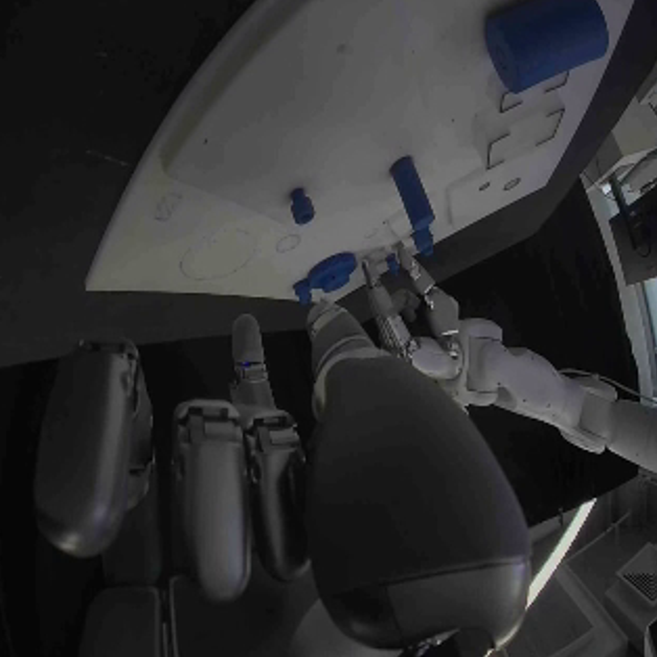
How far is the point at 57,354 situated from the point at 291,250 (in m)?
0.240

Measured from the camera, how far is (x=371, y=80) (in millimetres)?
112

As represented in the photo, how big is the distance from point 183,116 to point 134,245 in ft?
0.271

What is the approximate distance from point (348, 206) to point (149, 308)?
0.610ft

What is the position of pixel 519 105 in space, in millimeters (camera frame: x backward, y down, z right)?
(-147, -123, 127)

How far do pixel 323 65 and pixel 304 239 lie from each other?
153 millimetres

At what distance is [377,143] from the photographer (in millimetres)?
151

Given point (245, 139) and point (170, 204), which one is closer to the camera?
point (245, 139)

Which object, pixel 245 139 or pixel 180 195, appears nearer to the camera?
pixel 245 139

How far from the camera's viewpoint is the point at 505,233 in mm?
517

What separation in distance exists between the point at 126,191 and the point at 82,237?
3.9cm

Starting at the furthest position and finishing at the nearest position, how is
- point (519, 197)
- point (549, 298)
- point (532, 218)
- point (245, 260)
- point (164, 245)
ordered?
point (549, 298) > point (532, 218) > point (519, 197) > point (245, 260) > point (164, 245)

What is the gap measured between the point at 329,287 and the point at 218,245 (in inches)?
6.19

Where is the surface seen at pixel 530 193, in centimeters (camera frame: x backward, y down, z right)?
(-34.8, -16.8, 29.7)

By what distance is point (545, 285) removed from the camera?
1.106 meters

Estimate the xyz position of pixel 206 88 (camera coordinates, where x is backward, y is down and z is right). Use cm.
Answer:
(-9.2, -7.7, -4.6)

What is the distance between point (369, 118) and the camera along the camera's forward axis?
13.1 centimetres

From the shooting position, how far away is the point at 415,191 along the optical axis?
169 mm

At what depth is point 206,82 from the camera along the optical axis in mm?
91

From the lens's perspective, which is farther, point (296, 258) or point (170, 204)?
point (296, 258)

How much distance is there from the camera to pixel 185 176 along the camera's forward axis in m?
0.111

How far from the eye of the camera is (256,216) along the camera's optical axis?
0.187 m

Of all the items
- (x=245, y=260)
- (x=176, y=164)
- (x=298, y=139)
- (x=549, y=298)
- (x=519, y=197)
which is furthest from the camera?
(x=549, y=298)
